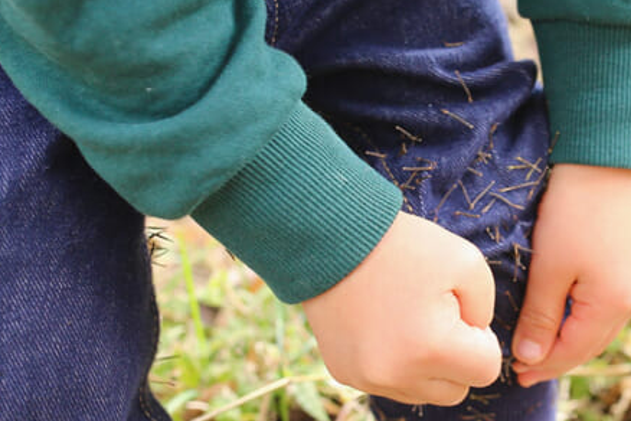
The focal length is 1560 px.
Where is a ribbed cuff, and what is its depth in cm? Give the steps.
Position in the image: (301, 208)
Opposite edges: (222, 244), (379, 176)
Size in pixels = √((379 - 222)² + (244 - 176)²) = 171 px
Physical size ≈ 5.9 cm
Depth = focal length · physical size / size in pixels = 1560 · 5.9 / 171 = 53.8 cm
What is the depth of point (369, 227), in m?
0.540
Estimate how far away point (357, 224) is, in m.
0.538
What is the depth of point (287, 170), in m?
0.528
